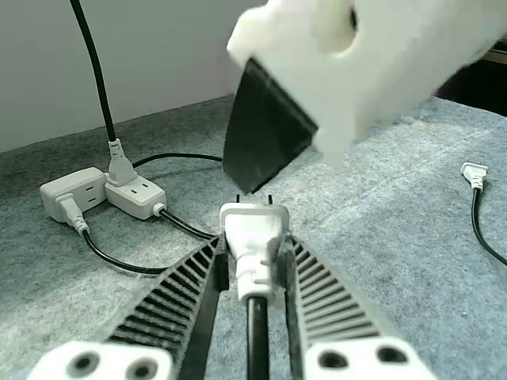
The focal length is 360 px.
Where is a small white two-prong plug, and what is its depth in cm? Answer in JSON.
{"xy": [474, 172], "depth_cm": 36.7}
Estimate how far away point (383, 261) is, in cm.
26.8
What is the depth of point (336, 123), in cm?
8.2
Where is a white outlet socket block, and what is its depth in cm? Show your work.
Position in the image: (136, 197)
Edges: (126, 211), (144, 179)
Span in pixels = sqrt((144 - 126)^2 + (211 - 179)^2) = 37 px
True span ≈ 3.2 cm
Depth = focal length * true span / span in pixels = 360 * 3.2 / 37 = 31.1 cm
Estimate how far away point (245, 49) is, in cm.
8.4
